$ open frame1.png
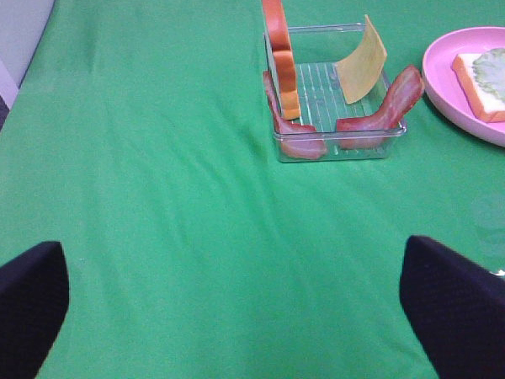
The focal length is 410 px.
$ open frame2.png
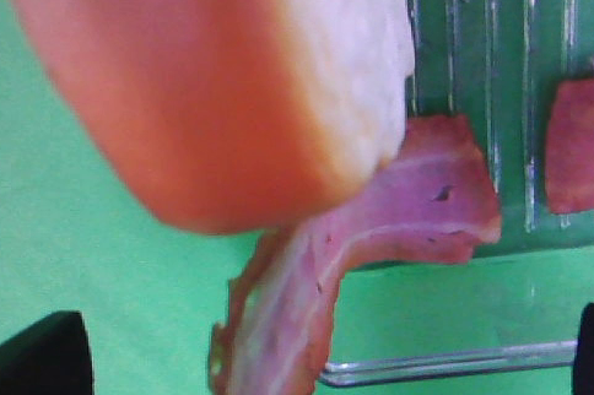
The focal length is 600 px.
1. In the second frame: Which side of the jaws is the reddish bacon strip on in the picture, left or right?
Right.
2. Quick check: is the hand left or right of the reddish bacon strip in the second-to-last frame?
Left.
